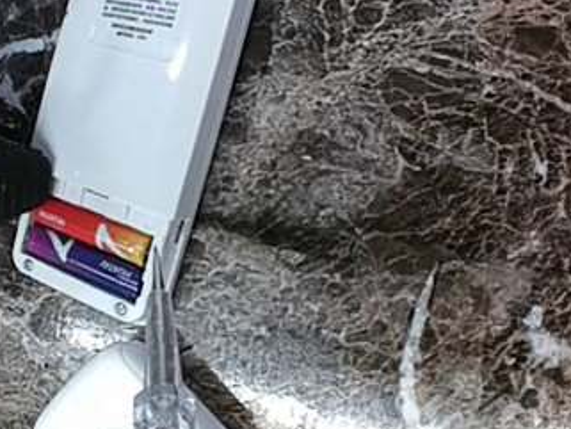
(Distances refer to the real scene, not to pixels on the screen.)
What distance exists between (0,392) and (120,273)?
0.081m

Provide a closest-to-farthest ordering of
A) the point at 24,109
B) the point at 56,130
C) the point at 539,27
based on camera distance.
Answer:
the point at 539,27 < the point at 56,130 < the point at 24,109

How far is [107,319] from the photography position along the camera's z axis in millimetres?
188

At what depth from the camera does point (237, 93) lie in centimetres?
17.5

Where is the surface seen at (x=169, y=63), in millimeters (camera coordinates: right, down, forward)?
(-31, -42, 161)

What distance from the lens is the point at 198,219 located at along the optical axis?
179mm

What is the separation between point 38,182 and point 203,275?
0.187ft

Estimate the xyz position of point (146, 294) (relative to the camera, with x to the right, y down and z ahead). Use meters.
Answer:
(-0.039, 0.023, 0.169)

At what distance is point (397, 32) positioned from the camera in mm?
162

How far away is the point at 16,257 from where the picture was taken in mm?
181

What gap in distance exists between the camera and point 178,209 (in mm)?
166

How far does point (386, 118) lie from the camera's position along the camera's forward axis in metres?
0.164

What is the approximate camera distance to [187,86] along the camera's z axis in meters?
0.161

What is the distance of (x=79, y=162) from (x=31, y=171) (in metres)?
0.015

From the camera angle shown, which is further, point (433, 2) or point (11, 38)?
point (11, 38)

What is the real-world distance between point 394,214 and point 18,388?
14.4 cm

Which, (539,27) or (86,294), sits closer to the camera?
(539,27)

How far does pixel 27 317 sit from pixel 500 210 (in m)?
0.156

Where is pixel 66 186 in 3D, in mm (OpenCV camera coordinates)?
(-65, -8, 173)

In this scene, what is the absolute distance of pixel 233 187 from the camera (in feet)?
0.578

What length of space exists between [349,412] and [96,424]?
75 millimetres

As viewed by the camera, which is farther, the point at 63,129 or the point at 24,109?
the point at 24,109

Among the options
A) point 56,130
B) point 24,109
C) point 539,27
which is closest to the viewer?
point 539,27
